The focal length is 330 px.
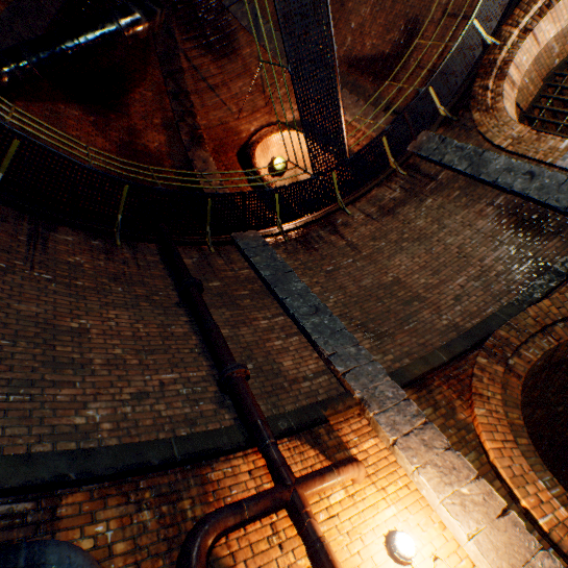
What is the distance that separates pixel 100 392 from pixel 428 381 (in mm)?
4375

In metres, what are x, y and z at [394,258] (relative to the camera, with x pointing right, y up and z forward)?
(2.44, 0.53, 7.21)

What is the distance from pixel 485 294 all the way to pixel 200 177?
781 centimetres

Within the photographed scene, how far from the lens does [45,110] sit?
8.43 metres

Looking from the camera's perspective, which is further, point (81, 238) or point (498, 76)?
point (498, 76)

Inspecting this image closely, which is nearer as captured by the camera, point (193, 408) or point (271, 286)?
point (193, 408)

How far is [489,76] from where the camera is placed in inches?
324

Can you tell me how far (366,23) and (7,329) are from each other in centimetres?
1245

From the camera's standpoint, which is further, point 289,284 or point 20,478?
point 289,284

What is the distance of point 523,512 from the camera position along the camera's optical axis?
11.4 ft

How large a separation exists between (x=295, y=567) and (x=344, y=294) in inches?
180

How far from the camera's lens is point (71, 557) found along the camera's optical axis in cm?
203

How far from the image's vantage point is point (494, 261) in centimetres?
634

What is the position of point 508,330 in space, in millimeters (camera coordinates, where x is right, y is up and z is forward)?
(3668, -774, 5217)

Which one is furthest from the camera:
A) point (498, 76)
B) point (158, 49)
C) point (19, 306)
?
point (158, 49)

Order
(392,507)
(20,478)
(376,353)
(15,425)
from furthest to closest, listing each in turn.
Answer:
(376,353)
(392,507)
(15,425)
(20,478)

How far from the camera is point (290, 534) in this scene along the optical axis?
3.04m

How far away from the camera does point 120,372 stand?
156 inches

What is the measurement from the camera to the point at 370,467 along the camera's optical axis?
12.6 feet

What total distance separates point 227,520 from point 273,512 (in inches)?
17.3

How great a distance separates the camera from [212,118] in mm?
11150

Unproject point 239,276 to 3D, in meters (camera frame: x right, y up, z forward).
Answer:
(-0.89, 0.13, 6.92)

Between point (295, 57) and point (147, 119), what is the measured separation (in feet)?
18.4
